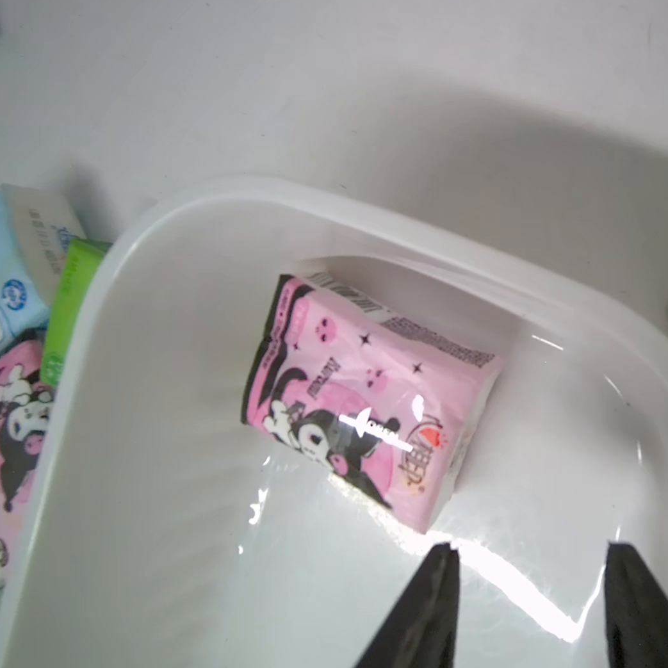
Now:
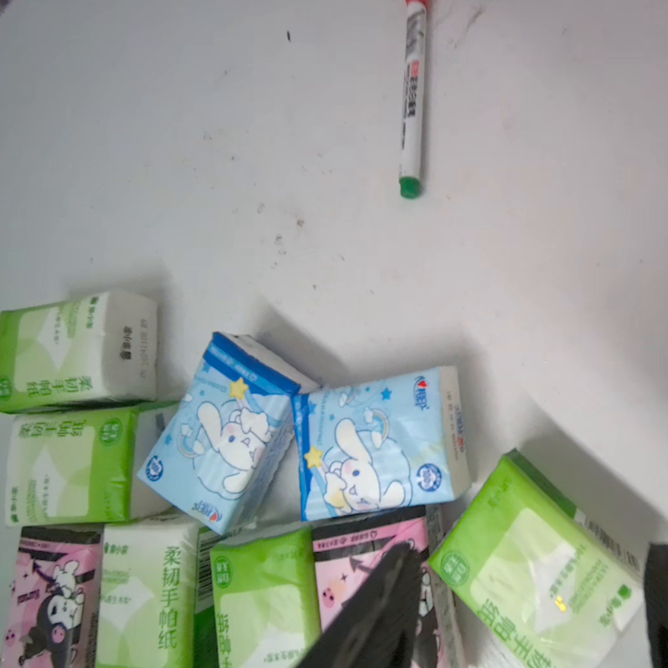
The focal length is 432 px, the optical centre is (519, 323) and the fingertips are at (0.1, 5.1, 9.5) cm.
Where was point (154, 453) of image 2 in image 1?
out of view
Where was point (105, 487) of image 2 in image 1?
out of view
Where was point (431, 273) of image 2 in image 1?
[22, 113]
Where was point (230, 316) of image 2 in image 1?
out of view
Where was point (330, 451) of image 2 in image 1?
out of view
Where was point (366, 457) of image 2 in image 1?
out of view
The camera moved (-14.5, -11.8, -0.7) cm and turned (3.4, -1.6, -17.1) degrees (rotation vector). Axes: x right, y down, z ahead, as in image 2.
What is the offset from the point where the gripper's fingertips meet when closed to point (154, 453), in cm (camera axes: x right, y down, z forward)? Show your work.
Same point in image 1: out of view, so can't triangulate
Depth ≈ 20.9 cm
Right of the camera ≈ -17.8 cm
Down from the camera ≈ 5.9 cm
Offset = (right, down, depth) − fingertips = (-17.8, 5.9, 20.9) − (0.1, 5.1, 9.5) = (-17.9, 0.8, 11.4) cm
Is that point where the fingertips would close? no
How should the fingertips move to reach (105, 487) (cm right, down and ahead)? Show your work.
Same point in image 1: out of view, so can't triangulate
Depth ≈ 21.1 cm
Right of the camera ≈ -20.3 cm
Down from the camera ≈ 7.5 cm
Offset = (right, down, depth) − fingertips = (-20.3, 7.5, 21.1) − (0.1, 5.1, 9.5) = (-20.4, 2.4, 11.6) cm
Is that point where the fingertips would close? no
